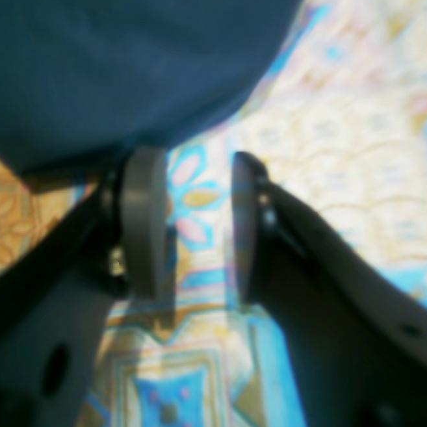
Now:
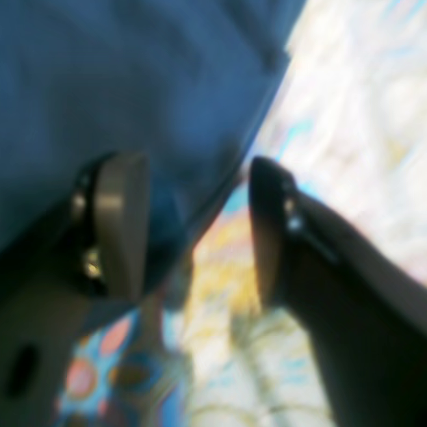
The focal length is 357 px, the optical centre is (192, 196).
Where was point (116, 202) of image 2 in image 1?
moved
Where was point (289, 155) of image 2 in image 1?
[321, 25]
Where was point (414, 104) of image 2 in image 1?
out of view
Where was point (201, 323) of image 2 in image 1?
[265, 149]
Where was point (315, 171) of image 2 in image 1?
[342, 37]
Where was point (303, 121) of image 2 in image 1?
[328, 2]
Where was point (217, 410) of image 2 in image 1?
hidden
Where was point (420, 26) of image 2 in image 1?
out of view
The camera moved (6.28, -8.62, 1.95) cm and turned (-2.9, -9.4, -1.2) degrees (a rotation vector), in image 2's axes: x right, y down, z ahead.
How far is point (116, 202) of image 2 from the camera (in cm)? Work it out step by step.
Match in image 1: it moved, so can't triangulate
Depth ≈ 8.6 cm
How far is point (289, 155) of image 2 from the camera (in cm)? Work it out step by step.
Match in image 1: (321, 25)
Lens distortion: small
Corrected for the turn = (321, 25) rotated by (2.9, 9.4, 1.2) degrees = (401, -9)
Disparity in y = -9 − 155 = -164 px
Pixels from centre = -9 − 196 = -205 px
Depth = (focal length × move down − pixels from centre × move ahead) ÷ disparity = (357 × (-8.62) − (-205) × 1.95) ÷ (-164) = (-3077.34 − (-399.75)) ÷ (-164) = -2677.59 ÷ (-164) = 16.3 cm
